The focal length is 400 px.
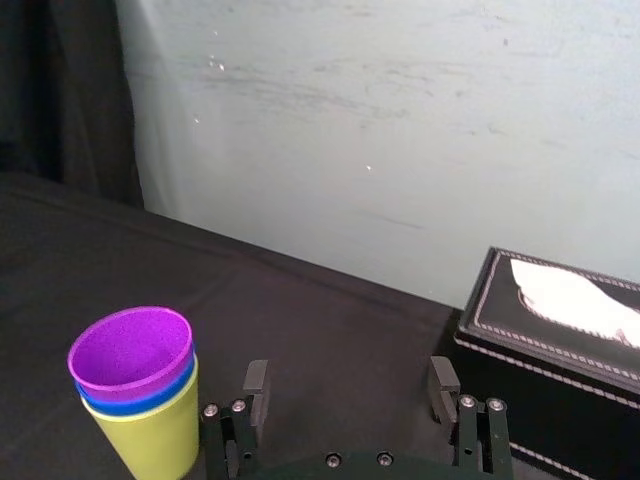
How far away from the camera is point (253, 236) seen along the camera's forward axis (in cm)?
89.0

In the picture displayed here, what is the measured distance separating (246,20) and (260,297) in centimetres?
51.3

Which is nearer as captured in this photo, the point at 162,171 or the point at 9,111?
the point at 9,111

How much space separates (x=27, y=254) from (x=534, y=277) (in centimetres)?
56.0

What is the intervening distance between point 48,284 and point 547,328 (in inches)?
19.21

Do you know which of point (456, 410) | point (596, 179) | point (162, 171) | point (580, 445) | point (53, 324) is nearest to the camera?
point (456, 410)

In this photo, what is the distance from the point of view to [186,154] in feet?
2.894

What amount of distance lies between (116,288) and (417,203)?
46.6 centimetres

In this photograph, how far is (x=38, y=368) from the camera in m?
0.334

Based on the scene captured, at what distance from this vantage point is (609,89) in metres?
0.479

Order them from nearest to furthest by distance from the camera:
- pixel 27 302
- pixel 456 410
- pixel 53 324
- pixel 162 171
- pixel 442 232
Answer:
pixel 456 410 < pixel 53 324 < pixel 27 302 < pixel 442 232 < pixel 162 171

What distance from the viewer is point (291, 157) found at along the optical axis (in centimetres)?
74.9

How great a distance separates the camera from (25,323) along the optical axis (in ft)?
1.252

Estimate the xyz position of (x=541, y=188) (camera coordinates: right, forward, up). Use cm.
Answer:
(31.2, 56.1, 8.3)

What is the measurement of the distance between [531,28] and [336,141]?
32.4 cm

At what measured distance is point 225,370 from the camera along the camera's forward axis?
339 mm

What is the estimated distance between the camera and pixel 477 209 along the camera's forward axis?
2.032 feet

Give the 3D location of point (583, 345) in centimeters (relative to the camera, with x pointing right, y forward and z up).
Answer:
(16.3, 24.5, -6.2)

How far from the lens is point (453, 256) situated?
0.673m

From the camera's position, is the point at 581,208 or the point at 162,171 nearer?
the point at 581,208

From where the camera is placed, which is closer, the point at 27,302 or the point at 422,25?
the point at 27,302

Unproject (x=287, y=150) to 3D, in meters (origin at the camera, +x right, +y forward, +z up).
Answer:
(-0.069, 0.747, 0.182)

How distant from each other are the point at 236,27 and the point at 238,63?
59 mm
